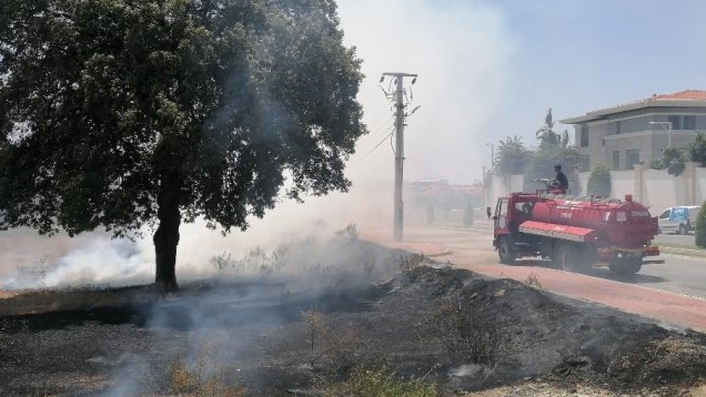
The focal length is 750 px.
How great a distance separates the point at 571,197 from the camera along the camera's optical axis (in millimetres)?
20018

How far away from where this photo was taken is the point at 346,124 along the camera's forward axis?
18.2 m

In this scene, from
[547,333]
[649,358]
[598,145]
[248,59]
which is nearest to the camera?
[649,358]

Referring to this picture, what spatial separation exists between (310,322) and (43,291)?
38.4ft

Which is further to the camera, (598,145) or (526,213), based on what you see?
(598,145)

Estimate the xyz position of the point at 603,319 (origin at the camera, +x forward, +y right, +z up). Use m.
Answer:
(11.02, 3.55, -1.73)

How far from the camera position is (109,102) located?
52.3 feet

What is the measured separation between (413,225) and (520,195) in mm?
24976

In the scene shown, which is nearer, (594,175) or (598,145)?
(594,175)

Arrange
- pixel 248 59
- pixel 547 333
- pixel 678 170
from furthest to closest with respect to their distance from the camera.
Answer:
pixel 678 170, pixel 248 59, pixel 547 333

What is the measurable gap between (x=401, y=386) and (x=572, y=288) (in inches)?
286

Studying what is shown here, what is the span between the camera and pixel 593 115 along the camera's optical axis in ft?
214

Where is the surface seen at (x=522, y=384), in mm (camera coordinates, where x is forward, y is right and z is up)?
(9528, 2088, -2304)

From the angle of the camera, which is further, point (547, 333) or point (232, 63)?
point (232, 63)

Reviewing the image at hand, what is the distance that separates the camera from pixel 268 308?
634 inches

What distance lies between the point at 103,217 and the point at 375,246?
454 inches

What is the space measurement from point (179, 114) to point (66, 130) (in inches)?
135

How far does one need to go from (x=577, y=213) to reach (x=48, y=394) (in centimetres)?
1367

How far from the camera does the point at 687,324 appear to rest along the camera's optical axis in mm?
10879

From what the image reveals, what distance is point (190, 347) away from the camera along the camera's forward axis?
39.8 feet

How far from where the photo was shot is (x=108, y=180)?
16751mm

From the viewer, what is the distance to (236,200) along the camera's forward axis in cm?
1816

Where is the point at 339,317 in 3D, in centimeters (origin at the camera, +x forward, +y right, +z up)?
(1465, -28, -232)
